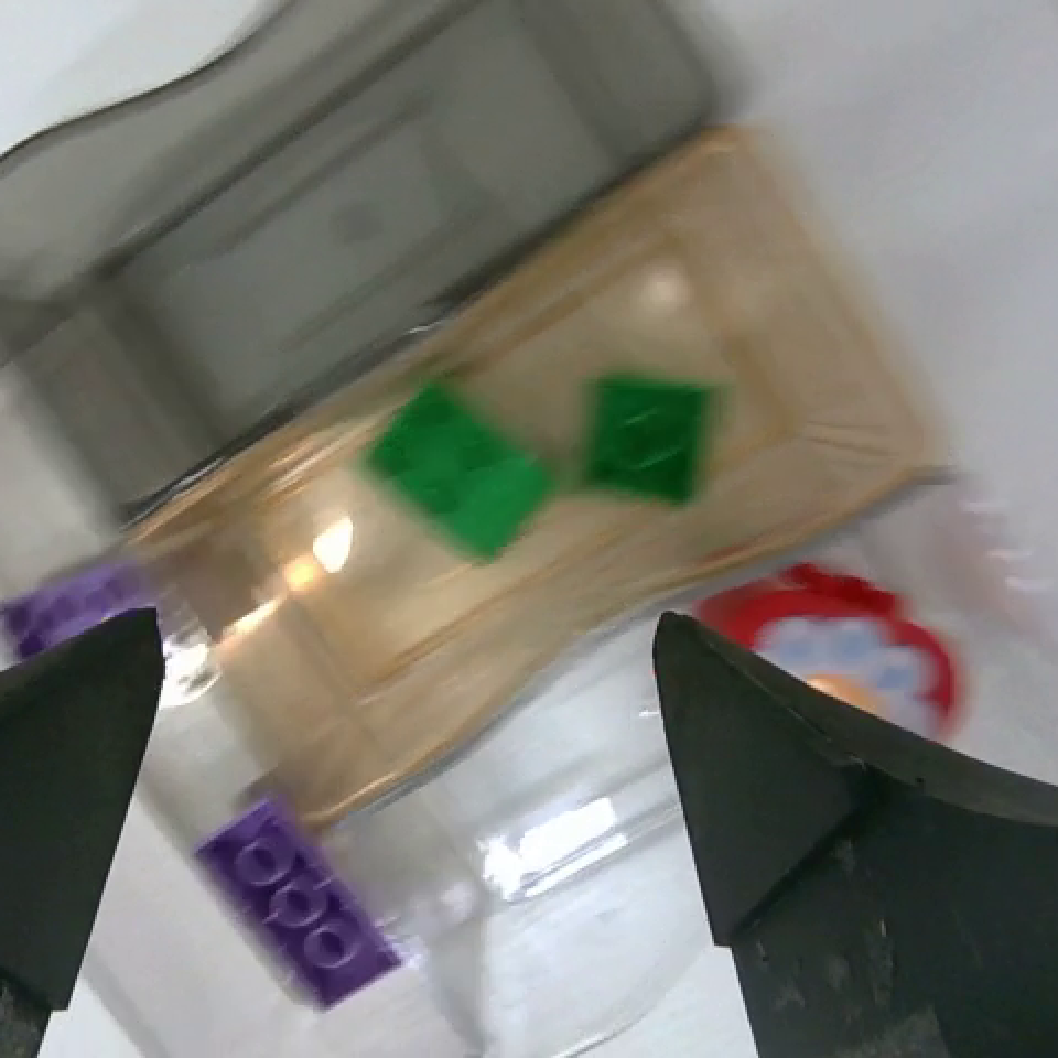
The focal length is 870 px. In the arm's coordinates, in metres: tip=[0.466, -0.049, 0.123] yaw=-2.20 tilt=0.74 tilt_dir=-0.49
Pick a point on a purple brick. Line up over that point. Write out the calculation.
Purple brick: pixel (298, 918)
Going straight down, the gripper lands at: (457, 552)
Gap right in the picture ≈ -0.047 m
Gap up in the picture ≈ -0.111 m
Picture right, in the arm's axes = (cos(yaw), sin(yaw)) = (cos(-2.20), sin(-2.20)) = (-0.589, -0.808)
Picture up, in the arm's axes = (-sin(yaw), cos(yaw)) = (0.808, -0.589)
Move = gap right × picture right + gap up × picture up = -0.047 × (-0.589, -0.808) + (-0.111) × (0.808, -0.589) = (-0.062, 0.103) m
Target = tip + move = (0.466, -0.049) + (-0.062, 0.103) = (0.404, 0.054) m
Distance to move = √((-0.062)² + 0.103²) = 0.120 m
Lined up to begin with (within 0.02 m)? 0.120 ≥ 0.02, so no
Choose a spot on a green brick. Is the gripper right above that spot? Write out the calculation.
Green brick: pixel (457, 468)
Going straight down, the gripper lands at: (457, 552)
Gap right in the picture ≈ 0.000 m
Gap up in the picture ≈ 0.022 m
Picture right, in the arm's axes = (cos(yaw), sin(yaw)) = (cos(-2.20), sin(-2.20)) = (-0.589, -0.808)
Picture up, in the arm's axes = (-sin(yaw), cos(yaw)) = (0.808, -0.589)
Move = gap right × picture right + gap up × picture up = 0.000 × (-0.589, -0.808) + 0.022 × (0.808, -0.589) = (0.018, -0.013) m
Target = tip + move = (0.466, -0.049) + (0.018, -0.013) = (0.484, -0.062) m
Distance to move = √(0.018² + (-0.013)²) = 0.022 m
Lined up (within 0.02 m)? 0.022 ≥ 0.02, so no
